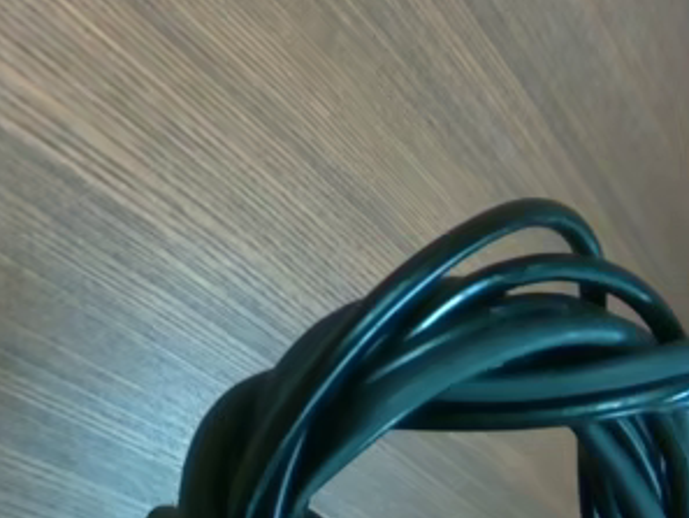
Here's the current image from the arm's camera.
The depth of point (249, 400) is 10cm.
The depth of point (68, 112) is 21cm.
The depth of point (314, 256) is 28cm.
The depth of point (249, 433) is 9cm.
The depth of point (386, 156) is 30cm.
The depth of point (578, 114) is 40cm.
